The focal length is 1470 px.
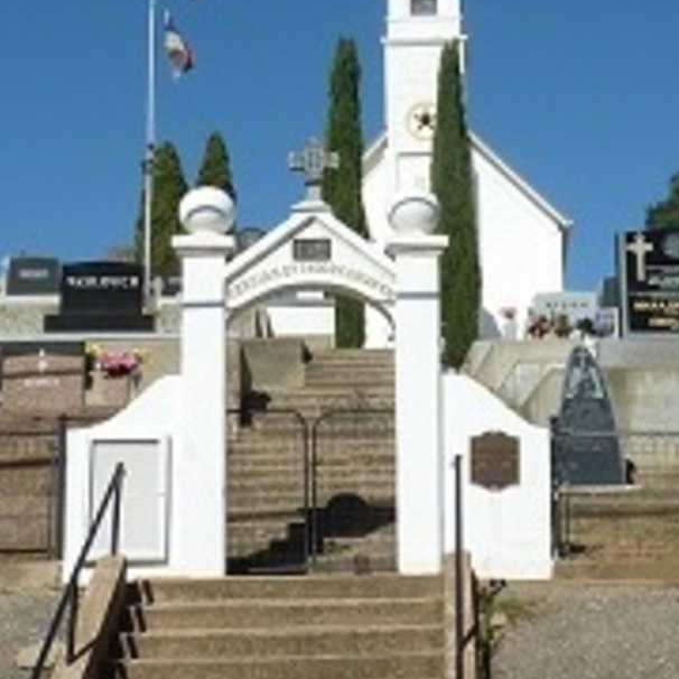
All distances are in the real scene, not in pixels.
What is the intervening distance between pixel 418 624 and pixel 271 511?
532 cm

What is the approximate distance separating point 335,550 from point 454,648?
169 inches

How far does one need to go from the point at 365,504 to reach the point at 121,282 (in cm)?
1231

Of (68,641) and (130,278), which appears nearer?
(68,641)

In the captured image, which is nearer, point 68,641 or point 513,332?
point 68,641

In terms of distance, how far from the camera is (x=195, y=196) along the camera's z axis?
41.8 ft

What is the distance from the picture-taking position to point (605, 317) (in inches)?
1179

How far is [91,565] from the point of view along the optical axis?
11.9m

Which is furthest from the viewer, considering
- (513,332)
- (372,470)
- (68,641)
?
(513,332)

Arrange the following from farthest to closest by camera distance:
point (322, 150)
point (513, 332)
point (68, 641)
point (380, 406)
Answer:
1. point (513, 332)
2. point (322, 150)
3. point (380, 406)
4. point (68, 641)

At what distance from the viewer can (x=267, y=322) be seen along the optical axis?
3393 cm

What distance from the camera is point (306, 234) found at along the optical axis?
17.3m

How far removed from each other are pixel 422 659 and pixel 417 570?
191 cm

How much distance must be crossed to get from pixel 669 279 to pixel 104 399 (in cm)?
839

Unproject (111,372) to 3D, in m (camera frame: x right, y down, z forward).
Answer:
(-3.40, 0.49, 21.97)

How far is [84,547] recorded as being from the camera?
392 inches

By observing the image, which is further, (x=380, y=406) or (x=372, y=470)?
(x=380, y=406)

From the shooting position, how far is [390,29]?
42.5 metres

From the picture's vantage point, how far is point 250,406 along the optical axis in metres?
20.4

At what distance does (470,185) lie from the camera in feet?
131

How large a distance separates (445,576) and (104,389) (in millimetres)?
11947

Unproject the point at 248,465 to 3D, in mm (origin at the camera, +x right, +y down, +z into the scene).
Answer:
(-1063, 1467, 17123)

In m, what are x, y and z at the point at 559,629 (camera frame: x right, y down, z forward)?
(1.63, 2.14, 10.83)
